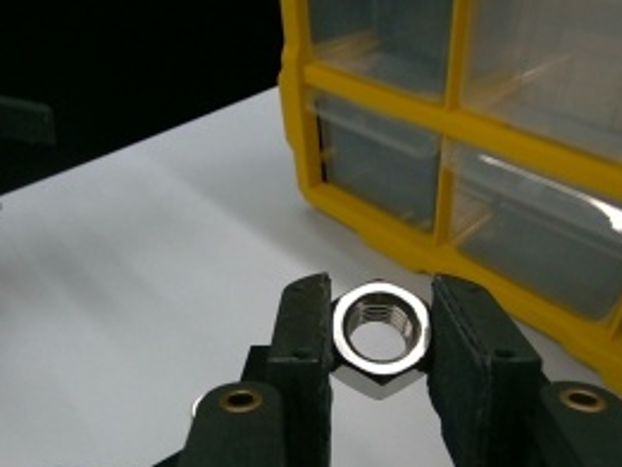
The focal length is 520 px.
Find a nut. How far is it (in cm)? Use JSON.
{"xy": [377, 303], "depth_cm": 11.1}
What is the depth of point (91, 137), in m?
1.324
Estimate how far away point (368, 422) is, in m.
0.281
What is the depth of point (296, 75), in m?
0.353
